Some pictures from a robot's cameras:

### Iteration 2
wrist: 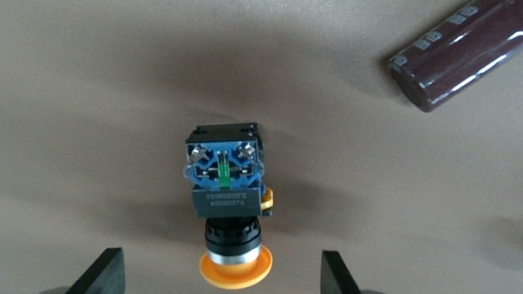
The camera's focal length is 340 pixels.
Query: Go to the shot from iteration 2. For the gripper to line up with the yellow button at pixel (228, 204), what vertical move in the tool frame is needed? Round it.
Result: up: 0.03 m

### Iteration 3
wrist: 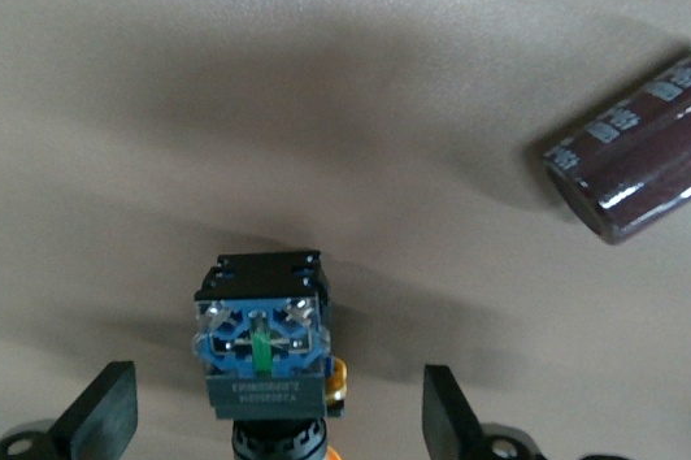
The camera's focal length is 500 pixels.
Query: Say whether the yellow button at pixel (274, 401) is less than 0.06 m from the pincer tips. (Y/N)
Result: Y
